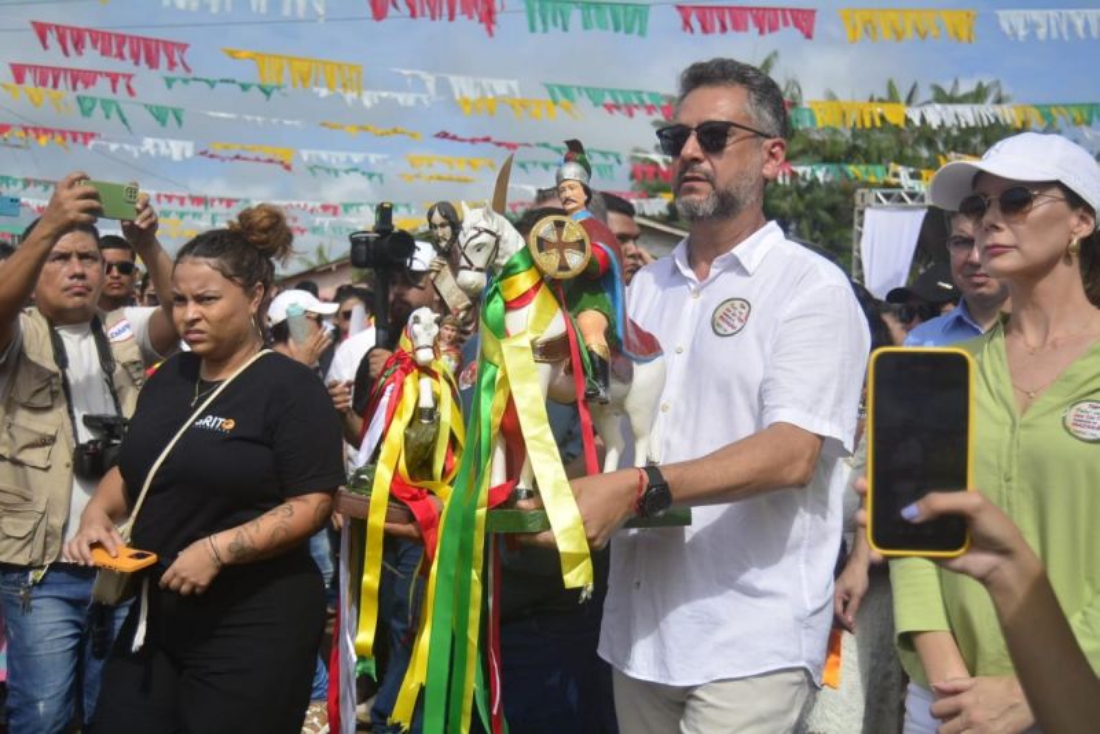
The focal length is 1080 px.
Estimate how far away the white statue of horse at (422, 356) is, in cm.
277.9
